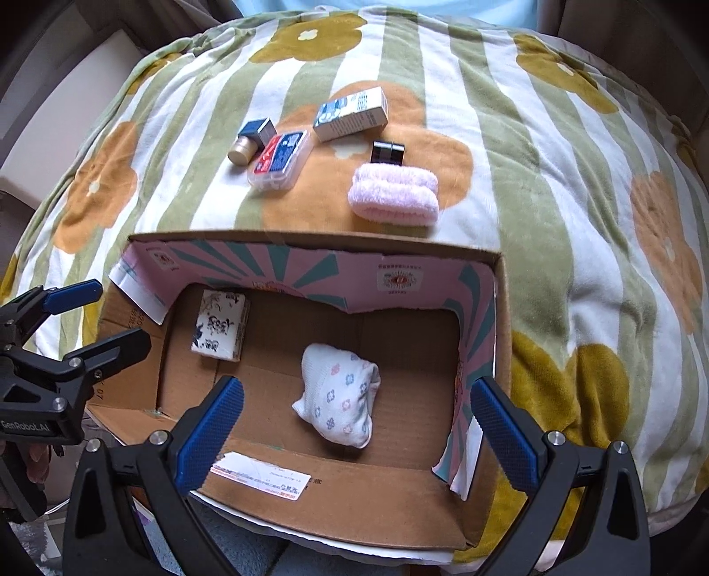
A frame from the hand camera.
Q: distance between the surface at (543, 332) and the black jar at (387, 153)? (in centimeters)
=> 21.3
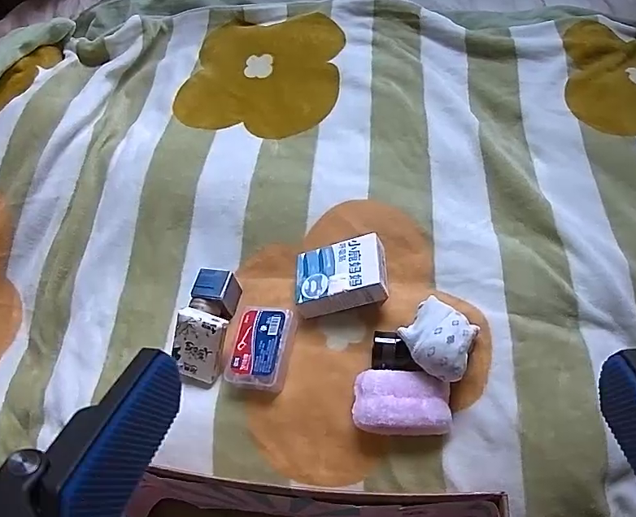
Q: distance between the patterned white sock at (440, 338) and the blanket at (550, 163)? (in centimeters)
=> 26.2
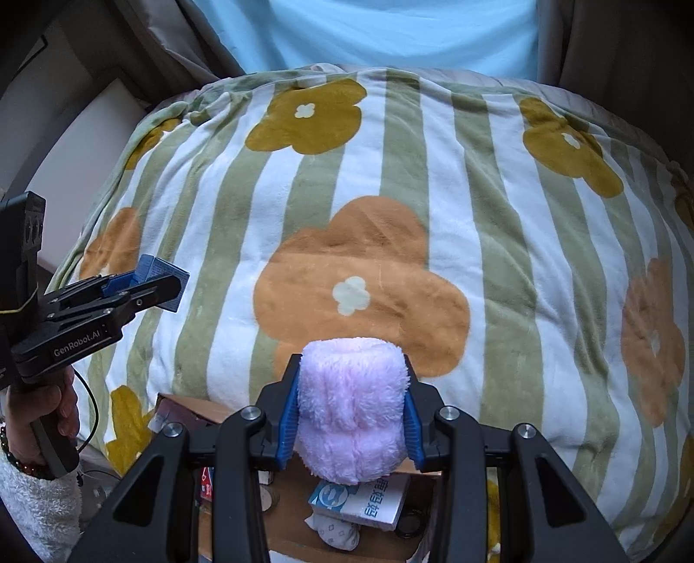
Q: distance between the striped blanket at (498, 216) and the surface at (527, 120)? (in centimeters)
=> 26.6
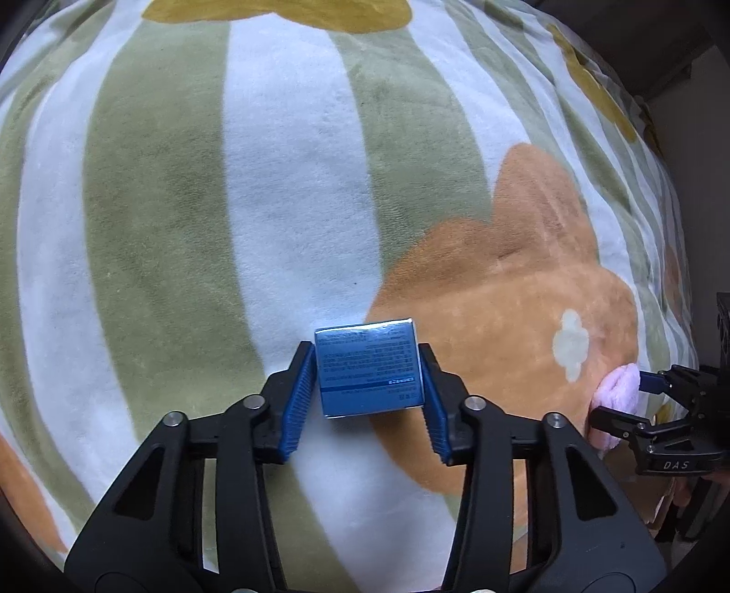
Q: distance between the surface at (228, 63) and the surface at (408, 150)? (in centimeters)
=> 11.7
